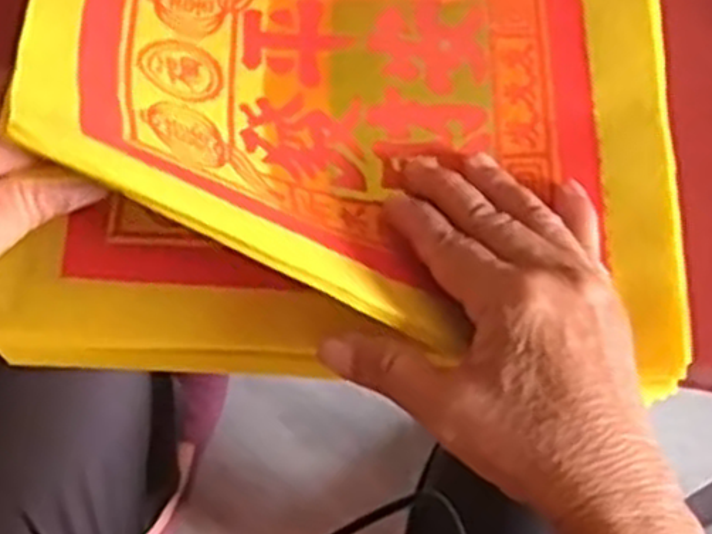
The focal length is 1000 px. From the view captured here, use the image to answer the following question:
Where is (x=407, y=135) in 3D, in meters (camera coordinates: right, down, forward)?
(0.021, -0.053, 0.409)

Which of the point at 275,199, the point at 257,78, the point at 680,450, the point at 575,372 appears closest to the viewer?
the point at 575,372

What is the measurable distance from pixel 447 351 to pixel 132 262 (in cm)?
13.1

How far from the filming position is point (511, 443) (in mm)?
322

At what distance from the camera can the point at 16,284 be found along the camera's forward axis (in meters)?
0.386

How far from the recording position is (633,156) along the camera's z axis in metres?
0.398

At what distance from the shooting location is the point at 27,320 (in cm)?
38.2

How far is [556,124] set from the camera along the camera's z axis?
40.8cm

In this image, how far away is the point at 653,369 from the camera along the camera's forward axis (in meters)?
0.375

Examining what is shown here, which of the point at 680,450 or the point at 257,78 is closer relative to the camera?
the point at 257,78

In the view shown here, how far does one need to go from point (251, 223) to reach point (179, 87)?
3.48 inches

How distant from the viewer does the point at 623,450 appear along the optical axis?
31.8 centimetres

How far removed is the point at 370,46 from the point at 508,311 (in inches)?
5.93

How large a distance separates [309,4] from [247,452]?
0.584 m

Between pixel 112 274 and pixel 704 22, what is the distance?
0.283 meters

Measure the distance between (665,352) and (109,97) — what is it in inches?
8.81

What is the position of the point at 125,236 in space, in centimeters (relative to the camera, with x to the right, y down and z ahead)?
(-9.1, -1.2, 39.7)

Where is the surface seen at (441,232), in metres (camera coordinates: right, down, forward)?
(0.031, -0.013, 0.364)

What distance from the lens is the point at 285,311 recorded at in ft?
1.252

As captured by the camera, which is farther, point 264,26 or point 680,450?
point 680,450

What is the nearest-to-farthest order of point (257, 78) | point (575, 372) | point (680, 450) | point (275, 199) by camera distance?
point (575, 372), point (275, 199), point (257, 78), point (680, 450)

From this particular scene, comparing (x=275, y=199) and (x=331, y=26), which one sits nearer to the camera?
(x=275, y=199)

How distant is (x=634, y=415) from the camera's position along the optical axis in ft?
1.076
